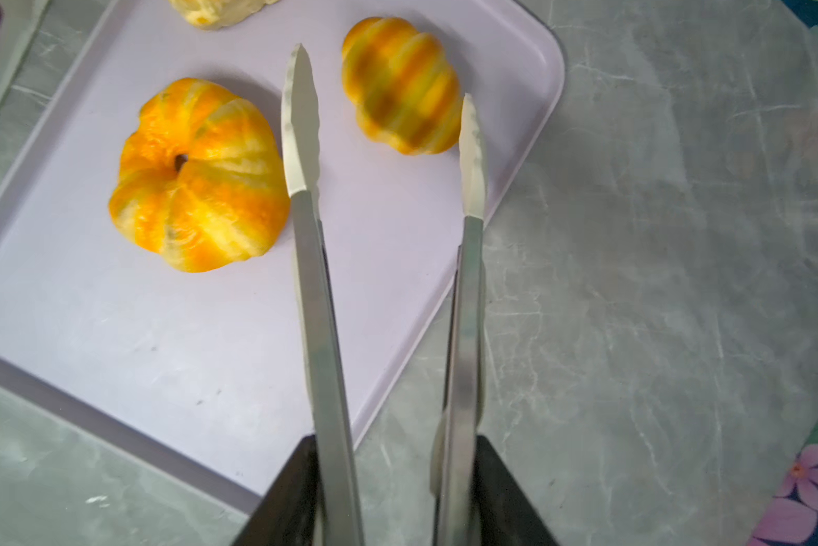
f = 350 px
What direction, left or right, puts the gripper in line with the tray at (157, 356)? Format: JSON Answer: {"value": "left"}
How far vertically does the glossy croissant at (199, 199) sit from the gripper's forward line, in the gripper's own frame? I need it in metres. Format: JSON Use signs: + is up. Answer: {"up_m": 0.026}
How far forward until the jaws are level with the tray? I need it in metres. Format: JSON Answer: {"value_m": 0.123}
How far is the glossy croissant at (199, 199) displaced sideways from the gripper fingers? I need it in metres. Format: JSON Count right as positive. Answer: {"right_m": -0.103}
